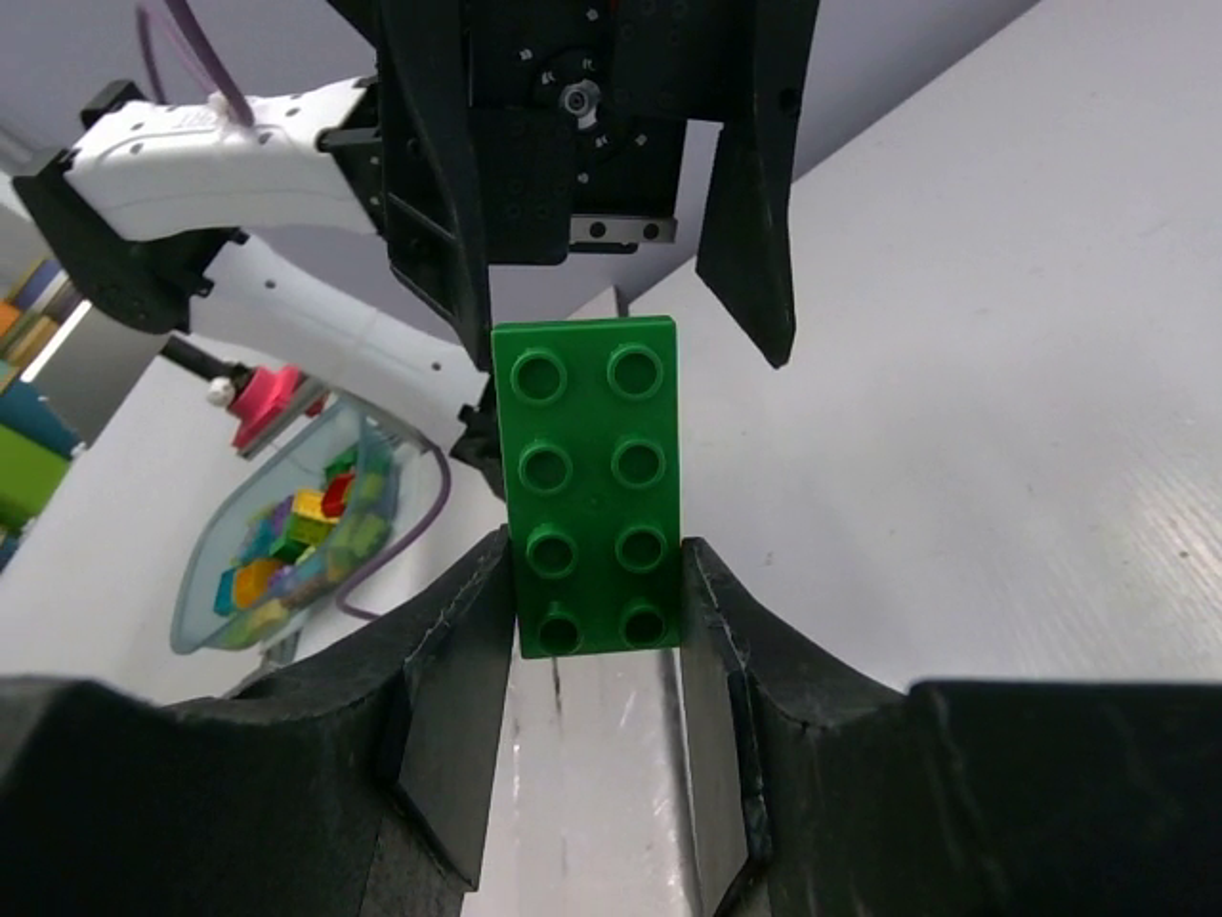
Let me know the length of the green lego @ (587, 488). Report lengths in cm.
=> 6.1 cm
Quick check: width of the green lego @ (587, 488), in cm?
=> 3.0 cm
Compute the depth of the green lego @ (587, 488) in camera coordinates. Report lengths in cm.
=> 13.2 cm
